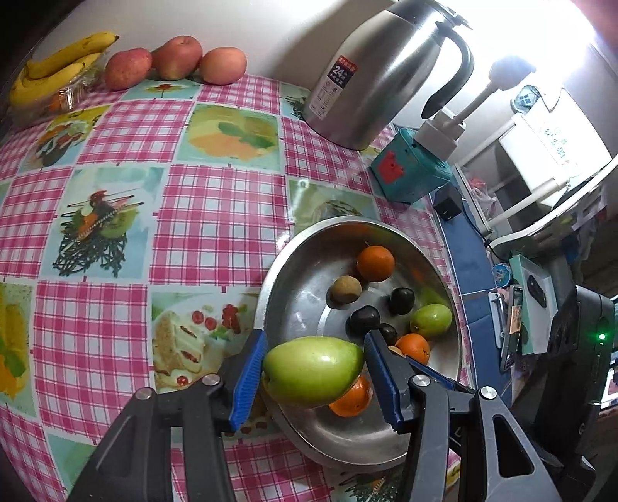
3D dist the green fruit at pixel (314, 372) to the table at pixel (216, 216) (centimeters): 15.7
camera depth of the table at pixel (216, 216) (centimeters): 19.1
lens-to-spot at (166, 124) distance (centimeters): 19.4
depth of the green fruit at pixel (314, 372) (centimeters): 9.7
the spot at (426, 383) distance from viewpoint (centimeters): 7.0
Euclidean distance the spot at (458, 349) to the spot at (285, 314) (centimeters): 20.3
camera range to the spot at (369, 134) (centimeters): 29.9
